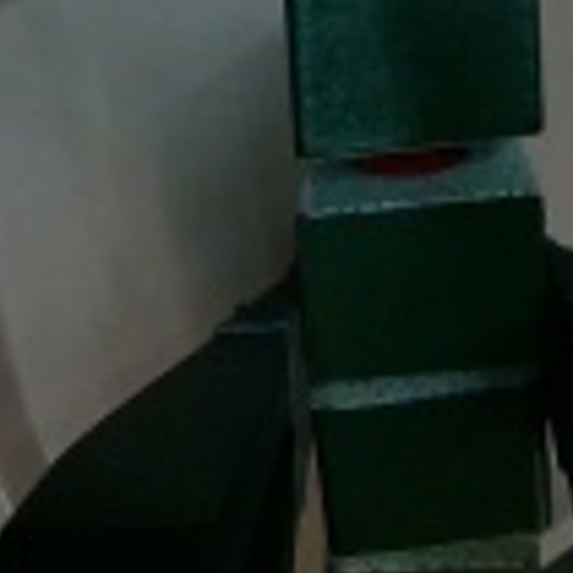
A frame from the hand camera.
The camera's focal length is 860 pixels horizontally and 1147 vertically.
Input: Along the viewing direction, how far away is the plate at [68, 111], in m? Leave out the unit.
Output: 0.170
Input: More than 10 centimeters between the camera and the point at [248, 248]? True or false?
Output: true
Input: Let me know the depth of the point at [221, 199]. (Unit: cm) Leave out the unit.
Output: 18.1
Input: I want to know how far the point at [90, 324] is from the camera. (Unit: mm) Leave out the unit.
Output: 181
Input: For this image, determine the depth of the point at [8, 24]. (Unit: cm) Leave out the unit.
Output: 16.4
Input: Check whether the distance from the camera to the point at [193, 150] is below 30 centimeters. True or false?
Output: true
